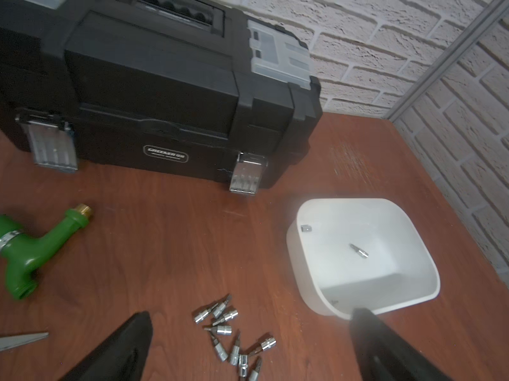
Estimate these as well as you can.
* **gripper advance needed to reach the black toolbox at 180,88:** 19.4 centimeters.
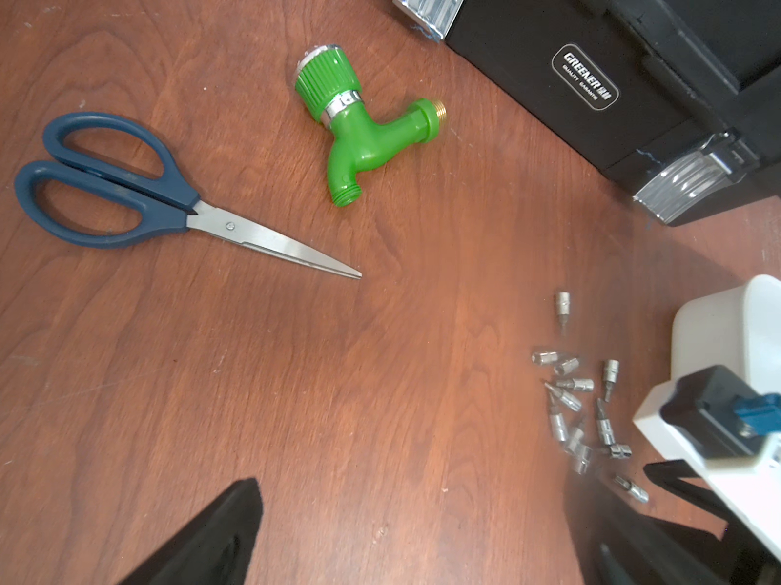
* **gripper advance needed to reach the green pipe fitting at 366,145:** 16.9 centimeters.
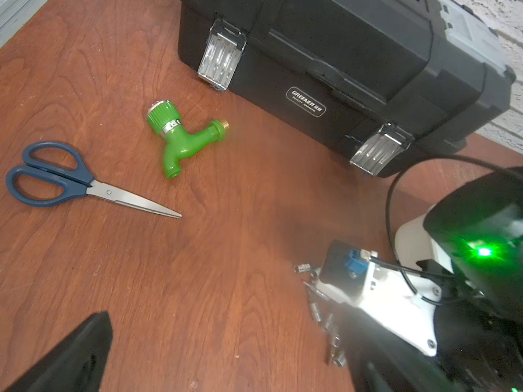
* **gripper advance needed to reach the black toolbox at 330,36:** 25.5 centimeters.
